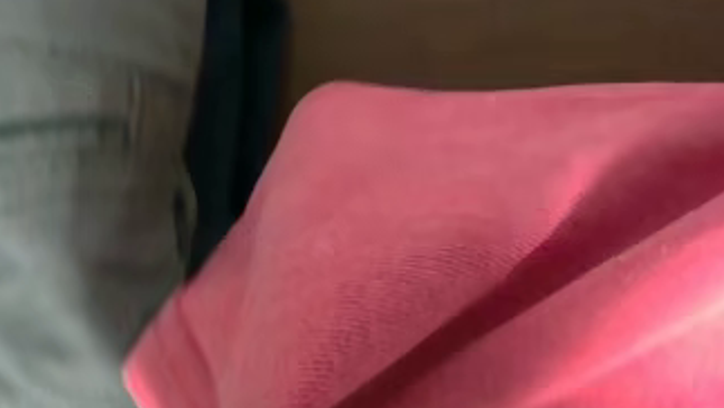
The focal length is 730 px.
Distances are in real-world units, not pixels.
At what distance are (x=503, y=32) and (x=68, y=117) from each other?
15.8 centimetres

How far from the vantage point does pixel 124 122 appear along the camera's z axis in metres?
0.158

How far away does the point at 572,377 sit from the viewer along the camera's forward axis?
14.7 centimetres

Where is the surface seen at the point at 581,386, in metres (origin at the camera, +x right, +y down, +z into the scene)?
(0.042, 0.036, 0.148)

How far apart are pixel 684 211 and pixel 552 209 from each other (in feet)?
0.092

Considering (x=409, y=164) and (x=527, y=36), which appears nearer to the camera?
(x=409, y=164)

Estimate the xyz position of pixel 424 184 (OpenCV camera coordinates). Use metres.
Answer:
(0.012, -0.004, 0.151)

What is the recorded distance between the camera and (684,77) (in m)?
0.258

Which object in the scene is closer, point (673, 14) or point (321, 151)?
point (321, 151)

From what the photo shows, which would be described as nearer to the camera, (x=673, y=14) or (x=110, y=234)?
(x=110, y=234)

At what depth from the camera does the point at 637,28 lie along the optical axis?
0.259 meters

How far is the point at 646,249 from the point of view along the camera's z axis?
0.486 ft

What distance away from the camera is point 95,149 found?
15.5cm

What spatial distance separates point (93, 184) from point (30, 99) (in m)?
0.024

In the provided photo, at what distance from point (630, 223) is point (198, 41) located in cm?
10.6

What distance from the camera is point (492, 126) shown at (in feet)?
0.513

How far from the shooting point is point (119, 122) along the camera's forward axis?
0.157 meters

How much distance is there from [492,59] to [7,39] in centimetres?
16.0

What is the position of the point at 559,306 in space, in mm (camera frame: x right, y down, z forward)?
(38, 20, 147)

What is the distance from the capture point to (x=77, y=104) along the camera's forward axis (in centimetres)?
15.5
